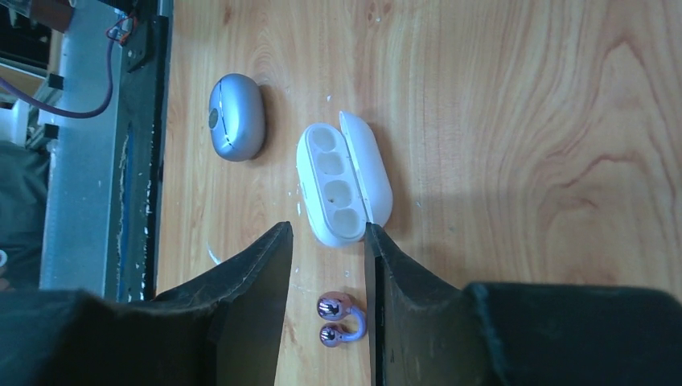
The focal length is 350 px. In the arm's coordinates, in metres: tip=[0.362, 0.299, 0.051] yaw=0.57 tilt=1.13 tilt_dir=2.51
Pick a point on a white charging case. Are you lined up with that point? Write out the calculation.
White charging case: at (339, 165)
Where the gripper would land if lowered vertically: (341, 232)
Gap right in the image ≈ -0.005 m
Gap up in the image ≈ 0.033 m
Image right, in the arm's axes = (cos(yaw), sin(yaw)) = (cos(0.57), sin(0.57)) = (0.842, 0.540)
Image up, in the arm's axes = (-sin(yaw), cos(yaw)) = (-0.540, 0.842)
Move = gap right × image right + gap up × image up = -0.005 × (0.842, 0.540) + 0.033 × (-0.540, 0.842) = (-0.022, 0.025) m
Target = tip + move = (0.362, 0.299) + (-0.022, 0.025) = (0.340, 0.324) m
Length of the move = √((-0.022)² + 0.025²) = 0.033 m
Lined up (within 0.02 m)? 0.033 ≥ 0.02, so no
